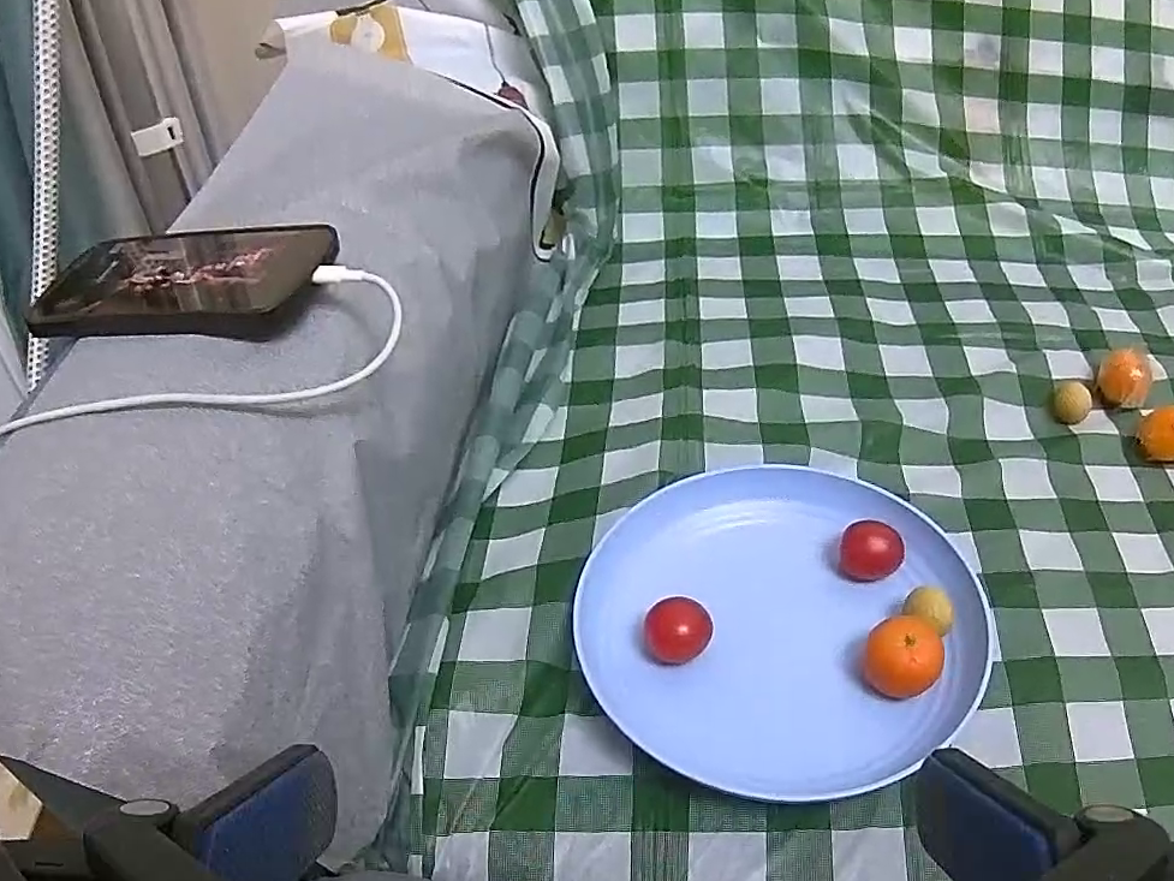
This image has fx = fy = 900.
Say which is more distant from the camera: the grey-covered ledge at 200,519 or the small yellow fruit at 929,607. The small yellow fruit is farther.
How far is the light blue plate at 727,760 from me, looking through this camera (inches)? Estimated at 15.1 in.
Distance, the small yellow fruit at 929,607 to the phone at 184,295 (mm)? I'd say 379 mm.
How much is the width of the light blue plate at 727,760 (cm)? Approximately 20.0 cm.
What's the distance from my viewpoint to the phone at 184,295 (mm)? It's about 361 mm away.
